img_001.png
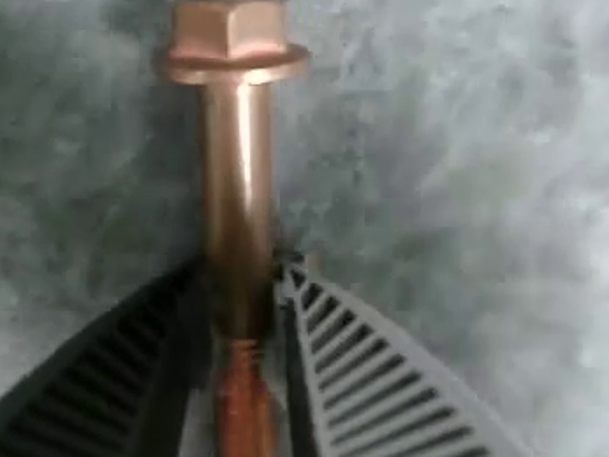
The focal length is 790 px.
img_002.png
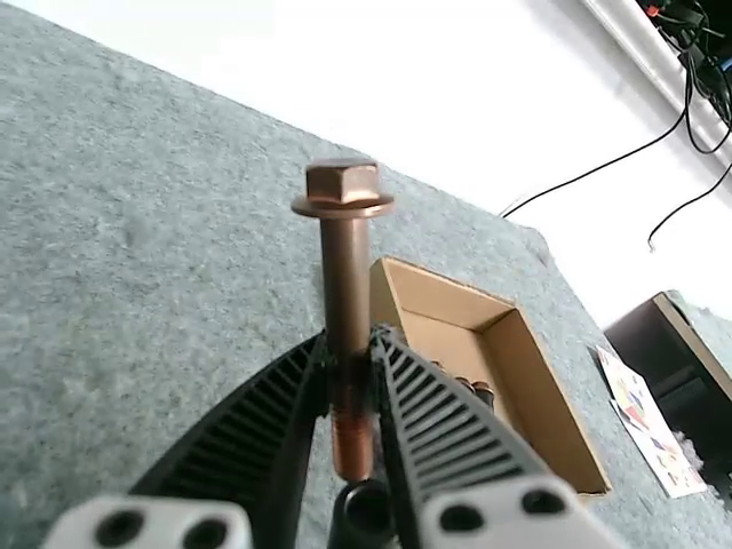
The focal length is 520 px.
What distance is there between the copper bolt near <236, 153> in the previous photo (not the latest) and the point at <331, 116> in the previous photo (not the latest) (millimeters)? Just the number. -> 21
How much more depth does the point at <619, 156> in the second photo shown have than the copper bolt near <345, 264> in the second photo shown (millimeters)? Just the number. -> 605
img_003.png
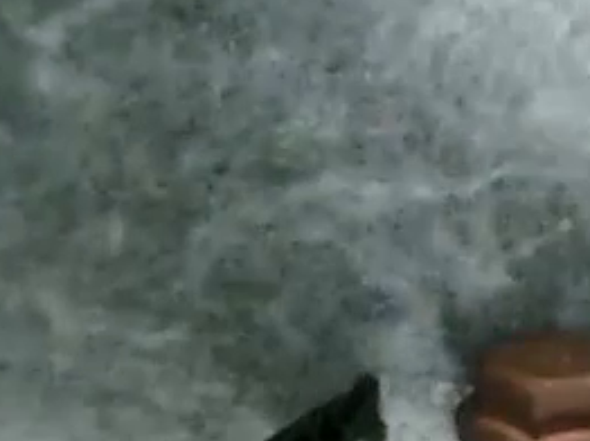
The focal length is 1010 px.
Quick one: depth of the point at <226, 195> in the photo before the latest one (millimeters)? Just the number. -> 349
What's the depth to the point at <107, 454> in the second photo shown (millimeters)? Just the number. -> 196
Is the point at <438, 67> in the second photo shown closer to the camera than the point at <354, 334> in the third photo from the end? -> nope
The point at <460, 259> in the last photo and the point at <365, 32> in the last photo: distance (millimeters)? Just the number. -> 27
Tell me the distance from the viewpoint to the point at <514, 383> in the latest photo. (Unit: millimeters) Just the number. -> 105
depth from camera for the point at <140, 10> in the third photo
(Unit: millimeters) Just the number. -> 109
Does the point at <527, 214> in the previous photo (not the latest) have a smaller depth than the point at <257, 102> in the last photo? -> nope
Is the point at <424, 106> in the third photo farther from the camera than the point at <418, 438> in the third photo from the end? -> yep
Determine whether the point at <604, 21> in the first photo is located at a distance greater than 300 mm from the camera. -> nope
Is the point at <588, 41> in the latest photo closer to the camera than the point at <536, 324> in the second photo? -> yep
